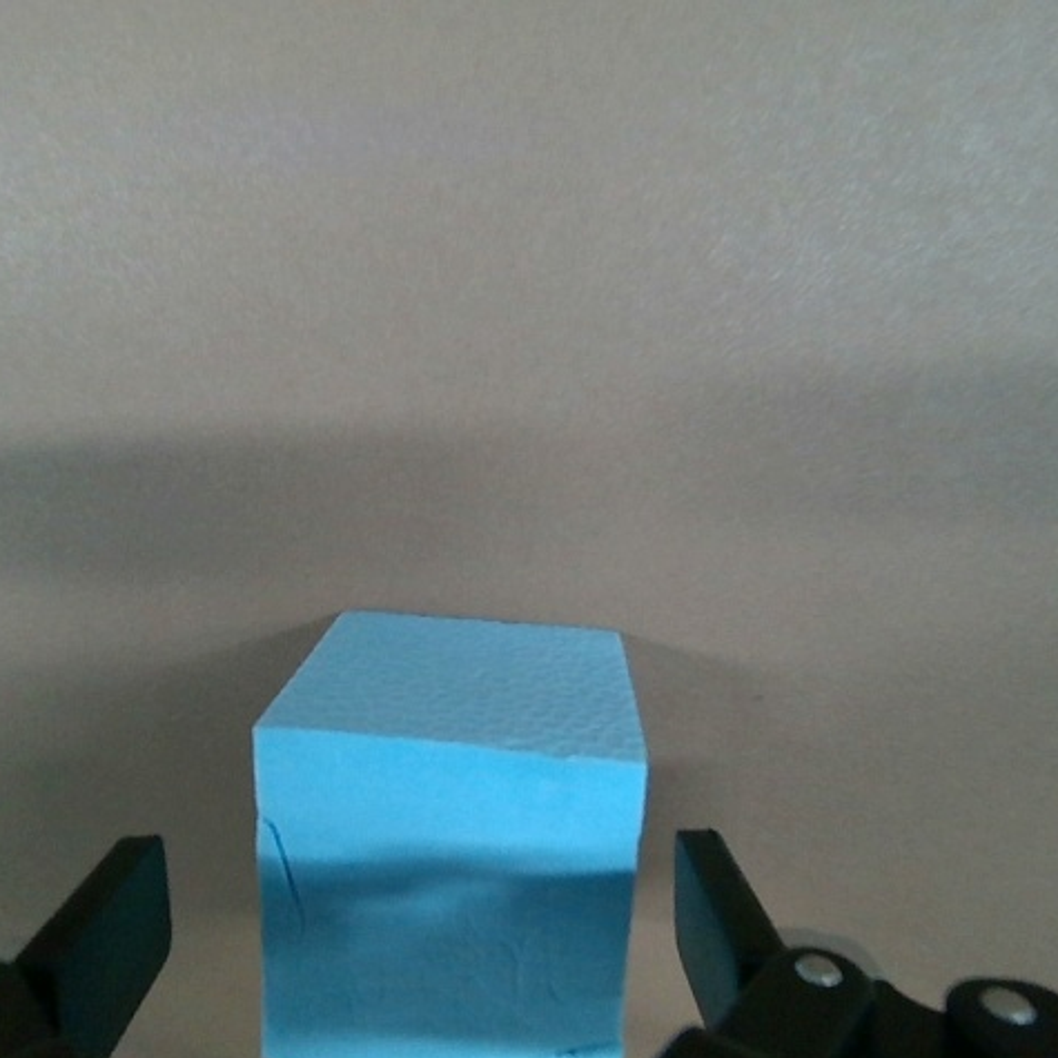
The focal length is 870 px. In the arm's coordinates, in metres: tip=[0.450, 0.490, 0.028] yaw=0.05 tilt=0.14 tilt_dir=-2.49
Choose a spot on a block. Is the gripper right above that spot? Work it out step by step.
Block: at (453, 767)
Going straight down, the gripper lands at: (423, 851)
Gap right in the image ≈ 0.011 m
Gap up in the image ≈ 0.034 m
Image right, in the arm's axes = (cos(yaw), sin(yaw)) = (cos(0.05), sin(0.05)) = (0.999, 0.050)
Image up, in the arm's axes = (-sin(yaw), cos(yaw)) = (-0.050, 0.999)
Move = gap right × image right + gap up × image up = 0.011 × (0.999, 0.050) + 0.034 × (-0.050, 0.999) = (0.009, 0.035) m
Target = tip + move = (0.450, 0.490) + (0.009, 0.035) = (0.459, 0.525) m
Distance to move = √(0.009² + 0.035²) = 0.036 m
Lined up (within 0.02 m)? 0.036 ≥ 0.02, so no
